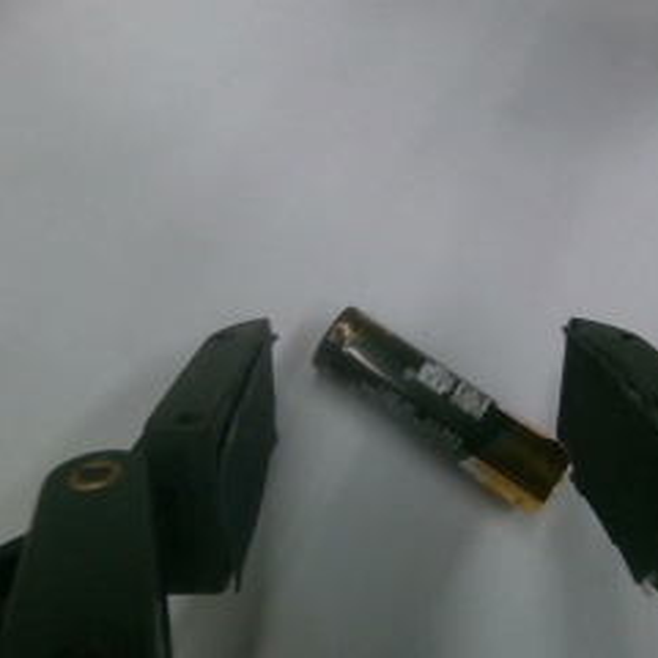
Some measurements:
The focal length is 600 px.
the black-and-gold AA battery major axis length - 5 cm
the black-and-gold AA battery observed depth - 11 cm
